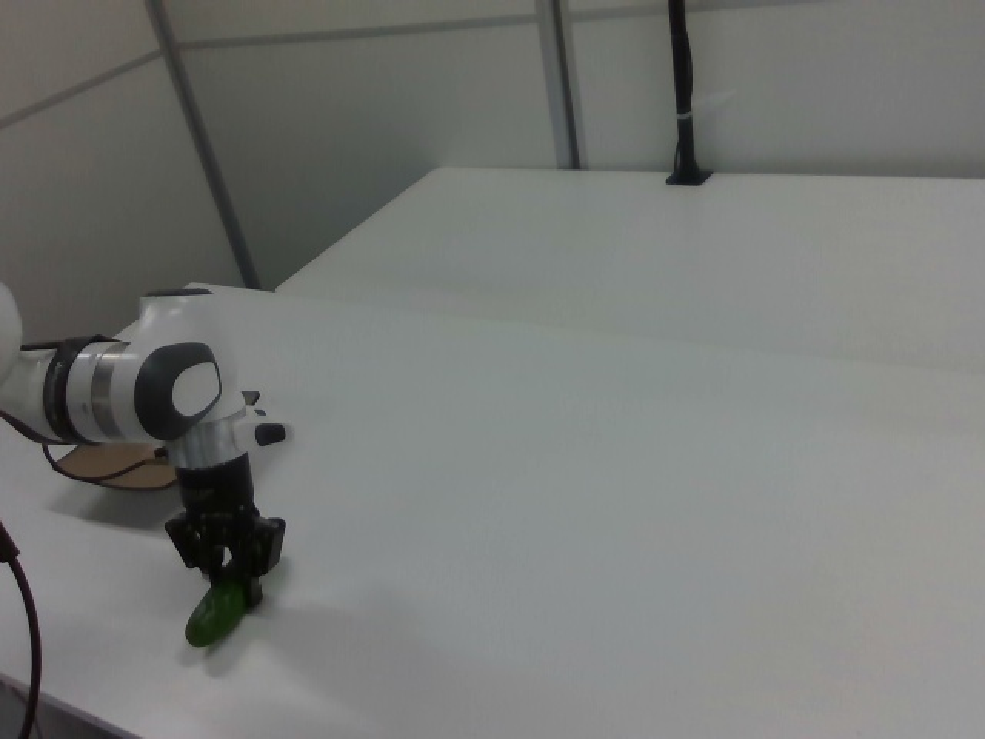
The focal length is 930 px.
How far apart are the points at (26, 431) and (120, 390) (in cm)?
12.4
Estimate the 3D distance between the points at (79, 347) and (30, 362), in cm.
4.4
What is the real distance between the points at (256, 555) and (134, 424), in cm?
25.3
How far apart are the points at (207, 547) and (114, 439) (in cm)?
20.1
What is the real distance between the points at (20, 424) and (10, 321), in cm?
24.0
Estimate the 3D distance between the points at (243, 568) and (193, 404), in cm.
23.2
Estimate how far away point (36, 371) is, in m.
0.857
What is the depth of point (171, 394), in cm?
84.8
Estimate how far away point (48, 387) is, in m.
0.854
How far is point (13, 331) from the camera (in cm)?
66.7
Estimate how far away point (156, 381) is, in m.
0.840
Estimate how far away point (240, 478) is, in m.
0.987
